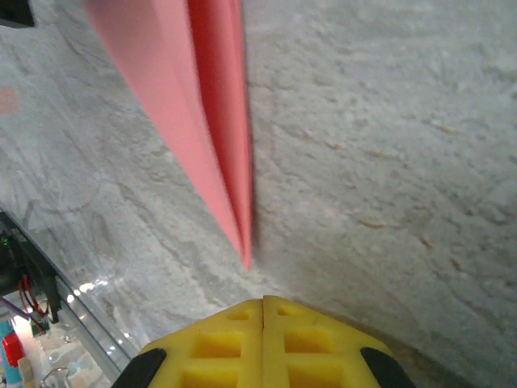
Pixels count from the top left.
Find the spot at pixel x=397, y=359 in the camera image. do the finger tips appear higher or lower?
higher
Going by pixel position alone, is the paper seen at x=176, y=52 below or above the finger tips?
above
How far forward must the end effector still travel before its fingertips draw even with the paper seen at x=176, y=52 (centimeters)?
4.7
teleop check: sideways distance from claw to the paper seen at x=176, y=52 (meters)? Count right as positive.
-0.029
